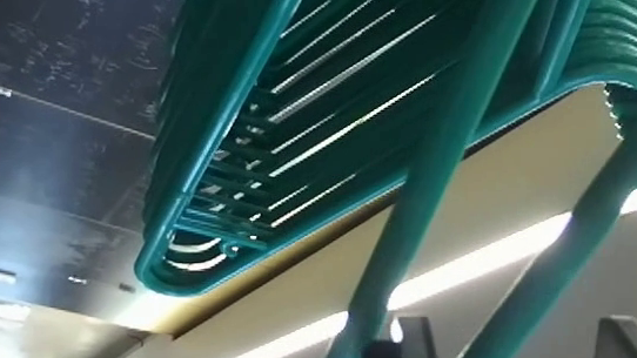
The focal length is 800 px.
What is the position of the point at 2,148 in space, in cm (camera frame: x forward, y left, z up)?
(334.7, 126.7, 11.4)

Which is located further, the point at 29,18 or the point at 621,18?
the point at 29,18

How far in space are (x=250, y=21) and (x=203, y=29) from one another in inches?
4.52

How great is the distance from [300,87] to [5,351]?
7.401 m

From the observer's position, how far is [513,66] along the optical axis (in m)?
0.342

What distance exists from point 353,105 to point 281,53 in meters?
0.099

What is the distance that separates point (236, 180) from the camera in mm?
441

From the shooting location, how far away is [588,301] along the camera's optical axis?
216.1 cm

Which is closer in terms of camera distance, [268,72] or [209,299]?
[268,72]

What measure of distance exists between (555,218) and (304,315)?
1.669 m

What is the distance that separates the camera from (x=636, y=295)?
201.1cm

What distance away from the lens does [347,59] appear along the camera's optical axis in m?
0.458

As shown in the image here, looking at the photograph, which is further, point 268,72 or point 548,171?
point 548,171

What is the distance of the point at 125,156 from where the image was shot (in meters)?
3.279

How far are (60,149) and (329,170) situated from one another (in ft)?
10.076

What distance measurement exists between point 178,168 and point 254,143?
9.4 cm

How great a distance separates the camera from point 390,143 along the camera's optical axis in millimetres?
388

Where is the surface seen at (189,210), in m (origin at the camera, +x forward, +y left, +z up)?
(0.407, 0.064, -0.017)

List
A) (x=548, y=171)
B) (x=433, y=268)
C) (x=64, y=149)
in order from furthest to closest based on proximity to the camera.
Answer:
(x=64, y=149) > (x=433, y=268) > (x=548, y=171)

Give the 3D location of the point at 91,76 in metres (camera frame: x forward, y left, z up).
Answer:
(2.803, 0.759, 0.336)

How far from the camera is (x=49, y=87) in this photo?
9.508 feet

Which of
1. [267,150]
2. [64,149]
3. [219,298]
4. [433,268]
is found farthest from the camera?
[219,298]

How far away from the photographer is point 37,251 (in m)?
4.370
